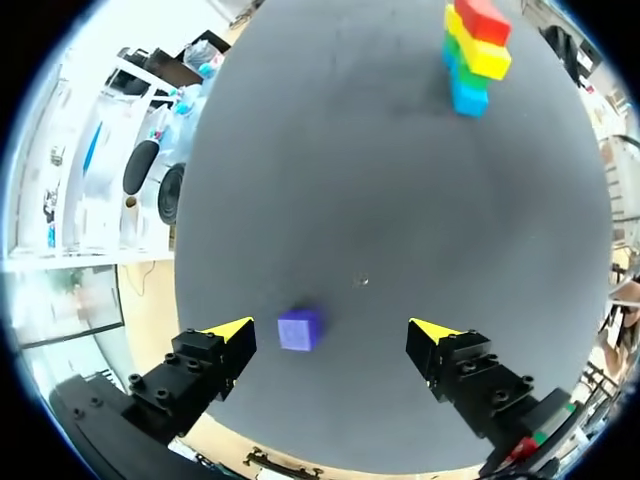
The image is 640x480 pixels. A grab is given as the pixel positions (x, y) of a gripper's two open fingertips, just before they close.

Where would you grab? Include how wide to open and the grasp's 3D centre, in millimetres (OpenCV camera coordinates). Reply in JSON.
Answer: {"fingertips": [[298, 298], [309, 351]], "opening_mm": 56, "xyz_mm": [-24, 77, 189]}

